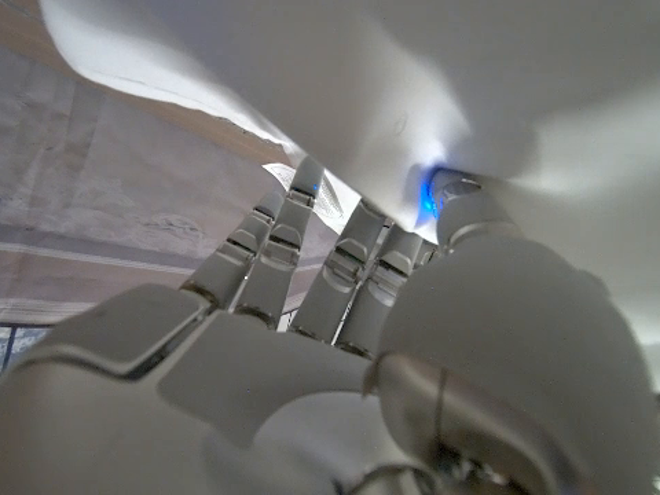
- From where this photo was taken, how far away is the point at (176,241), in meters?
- roughly 0.515 meters
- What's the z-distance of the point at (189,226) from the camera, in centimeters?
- roughly 52.8 centimeters
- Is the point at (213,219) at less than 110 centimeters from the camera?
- yes
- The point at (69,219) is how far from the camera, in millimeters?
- roughly 401 millimeters
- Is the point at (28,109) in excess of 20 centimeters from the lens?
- yes
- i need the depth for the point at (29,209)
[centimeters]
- roughly 37.0 centimeters
